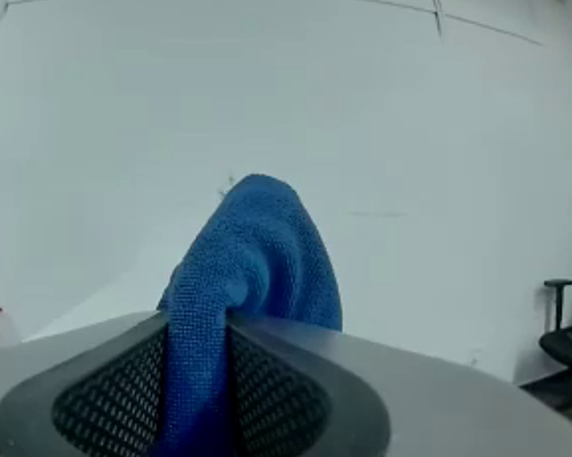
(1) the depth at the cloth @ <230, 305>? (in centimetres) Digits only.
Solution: 10
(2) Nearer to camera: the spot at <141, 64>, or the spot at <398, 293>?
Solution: spot at <141, 64>
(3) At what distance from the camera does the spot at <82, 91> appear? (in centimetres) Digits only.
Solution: 110
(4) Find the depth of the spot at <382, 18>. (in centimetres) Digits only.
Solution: 131
